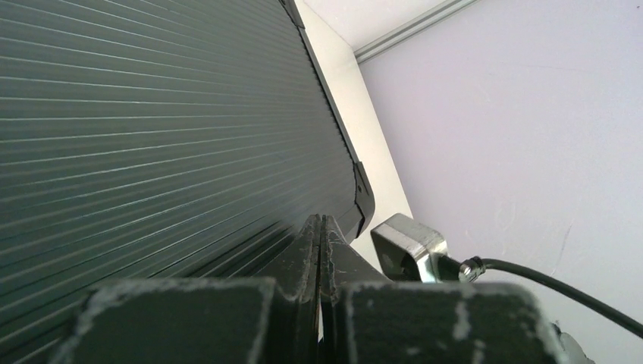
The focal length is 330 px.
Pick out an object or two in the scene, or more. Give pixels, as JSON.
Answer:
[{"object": "black cable", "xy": [547, 281]}]

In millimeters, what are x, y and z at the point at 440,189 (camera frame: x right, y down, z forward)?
(299, 14, 824)

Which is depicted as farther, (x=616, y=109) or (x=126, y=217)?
(x=616, y=109)

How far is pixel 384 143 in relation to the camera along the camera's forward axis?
80.2 centimetres

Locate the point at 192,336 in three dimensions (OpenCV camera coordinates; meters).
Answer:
(-0.012, 0.014, 0.030)

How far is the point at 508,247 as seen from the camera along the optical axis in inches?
30.06

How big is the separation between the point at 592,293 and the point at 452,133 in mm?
461

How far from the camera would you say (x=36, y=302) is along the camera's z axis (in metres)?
0.080

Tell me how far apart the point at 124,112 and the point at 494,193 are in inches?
32.02

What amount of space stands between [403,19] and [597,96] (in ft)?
1.508

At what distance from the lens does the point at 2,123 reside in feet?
0.289

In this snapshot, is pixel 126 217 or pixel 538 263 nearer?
pixel 126 217

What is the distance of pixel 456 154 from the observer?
2.644 ft

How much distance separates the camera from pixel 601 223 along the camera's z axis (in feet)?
2.254

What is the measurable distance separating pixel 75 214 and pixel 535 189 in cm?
85.1

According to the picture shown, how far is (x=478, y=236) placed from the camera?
2.580ft

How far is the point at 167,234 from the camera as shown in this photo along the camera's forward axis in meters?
0.114

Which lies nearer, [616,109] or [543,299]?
[616,109]
